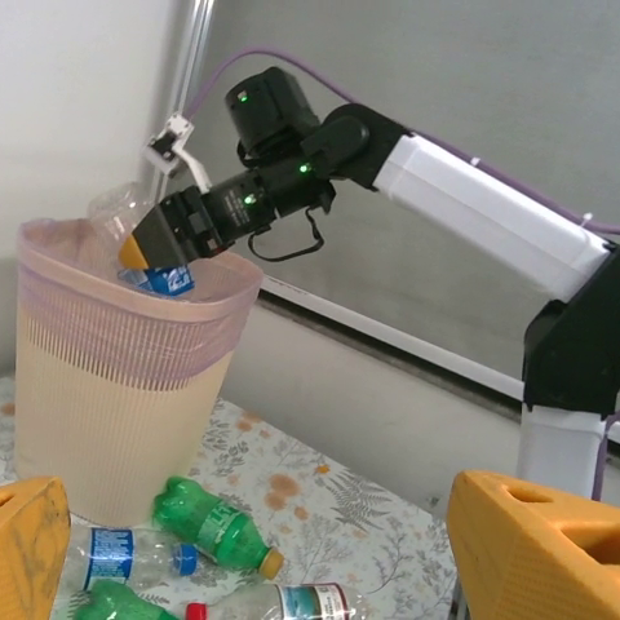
Between the label located at (111, 545) and the green bottle located at (199, 517), the greater distance from the camera belongs to the green bottle.
The longest side of the green bottle located at (199, 517) is approximately one hundred fifty-eight millimetres.
The picture puts the yellow cap located at (271, 565) at a depth of five hundred fifty-three millimetres.
